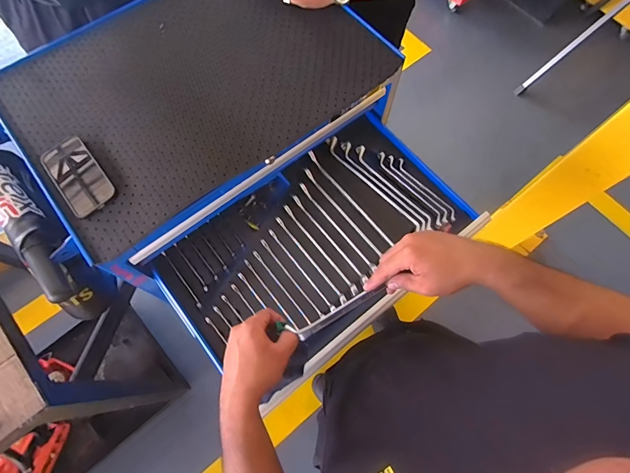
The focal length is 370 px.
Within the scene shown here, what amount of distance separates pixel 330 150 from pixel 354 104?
0.141 m

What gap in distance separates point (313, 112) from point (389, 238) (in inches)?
11.43

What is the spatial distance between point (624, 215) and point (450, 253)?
167.5cm

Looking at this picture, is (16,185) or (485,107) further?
(485,107)

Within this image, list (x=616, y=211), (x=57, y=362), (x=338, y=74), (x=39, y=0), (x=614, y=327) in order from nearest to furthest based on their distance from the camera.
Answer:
1. (x=614, y=327)
2. (x=338, y=74)
3. (x=39, y=0)
4. (x=57, y=362)
5. (x=616, y=211)

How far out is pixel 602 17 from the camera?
6.593 ft

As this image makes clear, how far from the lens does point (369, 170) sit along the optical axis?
824 mm

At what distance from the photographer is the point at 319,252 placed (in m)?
0.753

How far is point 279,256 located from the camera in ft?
2.457

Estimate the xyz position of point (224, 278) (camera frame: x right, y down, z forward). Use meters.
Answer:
(-0.179, 0.083, 0.734)

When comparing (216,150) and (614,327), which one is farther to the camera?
(216,150)

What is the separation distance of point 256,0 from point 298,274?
0.578 m

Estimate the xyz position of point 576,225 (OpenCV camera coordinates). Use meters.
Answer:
(1.123, -0.047, 1.588)

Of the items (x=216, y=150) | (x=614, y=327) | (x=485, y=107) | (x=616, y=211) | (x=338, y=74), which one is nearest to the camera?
(x=614, y=327)

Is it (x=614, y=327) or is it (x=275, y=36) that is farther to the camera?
(x=275, y=36)

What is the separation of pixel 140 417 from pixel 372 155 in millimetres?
1285

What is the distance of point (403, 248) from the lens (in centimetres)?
44.6

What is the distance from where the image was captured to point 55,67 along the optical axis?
707 mm

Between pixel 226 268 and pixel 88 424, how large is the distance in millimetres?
987

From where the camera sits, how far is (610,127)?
1247 mm

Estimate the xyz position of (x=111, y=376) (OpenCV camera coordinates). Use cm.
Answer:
(-75.7, 52.0, 137.3)

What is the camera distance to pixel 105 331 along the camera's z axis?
4.571ft

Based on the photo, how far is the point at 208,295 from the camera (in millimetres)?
722
